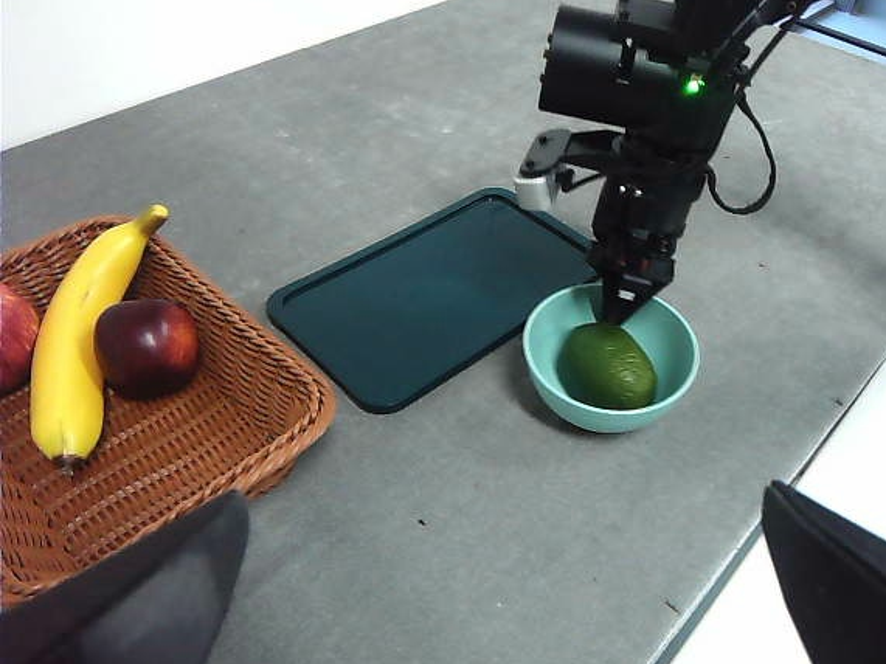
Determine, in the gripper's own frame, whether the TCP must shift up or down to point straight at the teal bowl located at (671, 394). You'd move down.
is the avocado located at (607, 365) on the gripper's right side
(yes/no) yes
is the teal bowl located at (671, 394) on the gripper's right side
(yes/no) yes
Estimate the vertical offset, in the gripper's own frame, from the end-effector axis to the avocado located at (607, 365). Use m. Move 0.118 m down.
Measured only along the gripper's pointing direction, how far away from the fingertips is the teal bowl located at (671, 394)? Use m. Around 0.332 m to go.
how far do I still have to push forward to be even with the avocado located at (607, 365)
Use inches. 13.4 in or so.
